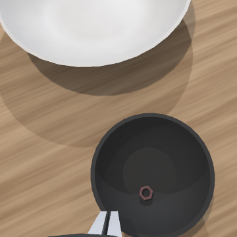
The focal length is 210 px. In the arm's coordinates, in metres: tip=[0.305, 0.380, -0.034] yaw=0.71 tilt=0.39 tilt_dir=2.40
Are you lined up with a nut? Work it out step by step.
Nut: pixel (148, 197)
Spot straight below the gripper: (111, 214)
Gap right in the picture ≈ 0.026 m
Gap up in the picture ≈ 0.009 m
Picture right, in the arm's axes = (cos(yaw), sin(yaw)) = (cos(0.71), sin(0.71)) = (0.758, 0.652)
Picture up, in the arm's axes = (-sin(yaw), cos(yaw)) = (-0.652, 0.758)
Move = gap right × picture right + gap up × picture up = 0.026 × (0.758, 0.652) + 0.009 × (-0.652, 0.758) = (0.014, 0.024) m
Goal = tip + move = (0.305, 0.380) + (0.014, 0.024) = (0.319, 0.404) m
Distance to move = √(0.014² + 0.024²) = 0.028 m
Lined up (within 0.02 m)? 0.028 ≥ 0.02, so no
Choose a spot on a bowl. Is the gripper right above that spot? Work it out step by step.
Bowl: pixel (157, 167)
Spot straight below the gripper: (111, 214)
Gap right in the picture ≈ 0.034 m
Gap up in the picture ≈ 0.032 m
Picture right, in the arm's axes = (cos(yaw), sin(yaw)) = (cos(0.71), sin(0.71)) = (0.758, 0.652)
Picture up, in the arm's axes = (-sin(yaw), cos(yaw)) = (-0.652, 0.758)
Move = gap right × picture right + gap up × picture up = 0.034 × (0.758, 0.652) + 0.032 × (-0.652, 0.758) = (0.005, 0.046) m
Goal = tip + move = (0.305, 0.380) + (0.005, 0.046) = (0.310, 0.426) m
Distance to move = √(0.005² + 0.046²) = 0.046 m
Lined up (within 0.02 m)? 0.046 ≥ 0.02, so no
